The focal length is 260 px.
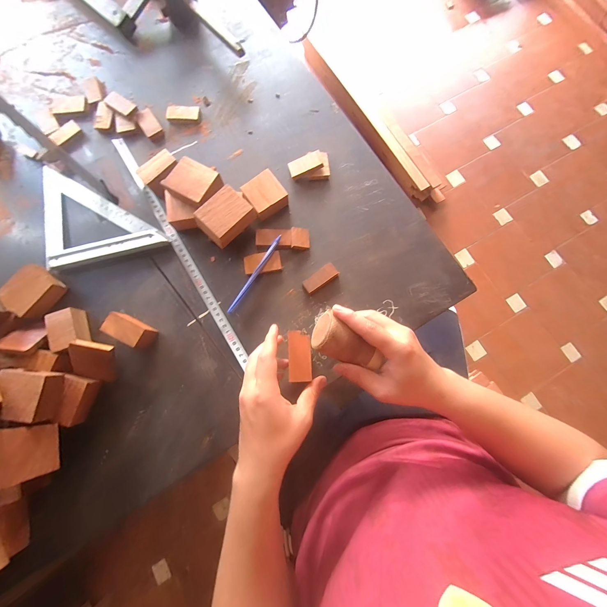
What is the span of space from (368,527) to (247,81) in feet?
2.29

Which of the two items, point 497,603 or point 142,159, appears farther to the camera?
point 142,159

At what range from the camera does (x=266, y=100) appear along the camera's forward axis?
1.552 feet

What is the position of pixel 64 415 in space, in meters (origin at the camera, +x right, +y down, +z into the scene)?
(-0.308, 0.144, 0.339)

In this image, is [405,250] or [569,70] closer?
[405,250]

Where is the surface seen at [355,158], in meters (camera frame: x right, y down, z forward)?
(0.087, -0.245, 0.445)

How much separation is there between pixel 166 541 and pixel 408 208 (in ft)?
4.84

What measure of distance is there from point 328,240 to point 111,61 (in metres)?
0.54

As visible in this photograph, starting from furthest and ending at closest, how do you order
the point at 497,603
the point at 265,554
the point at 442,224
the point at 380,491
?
the point at 442,224 > the point at 380,491 > the point at 265,554 > the point at 497,603

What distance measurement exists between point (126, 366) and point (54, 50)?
613 mm

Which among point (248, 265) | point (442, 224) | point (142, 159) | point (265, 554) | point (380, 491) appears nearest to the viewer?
point (265, 554)

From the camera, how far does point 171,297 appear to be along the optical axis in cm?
39.9

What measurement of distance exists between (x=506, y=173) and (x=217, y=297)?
173.0 centimetres

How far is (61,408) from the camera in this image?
1.111 feet

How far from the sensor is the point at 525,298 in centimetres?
128.3

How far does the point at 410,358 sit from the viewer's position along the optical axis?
280 mm

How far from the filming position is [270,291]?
15.86 inches

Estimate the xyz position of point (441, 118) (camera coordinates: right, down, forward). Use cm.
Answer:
(77.4, -103.6, 147.7)

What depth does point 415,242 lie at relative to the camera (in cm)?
41.9

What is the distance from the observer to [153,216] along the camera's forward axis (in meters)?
0.42

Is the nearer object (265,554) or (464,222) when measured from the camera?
(265,554)

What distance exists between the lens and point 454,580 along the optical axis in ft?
0.69

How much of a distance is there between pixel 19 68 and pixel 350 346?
770mm
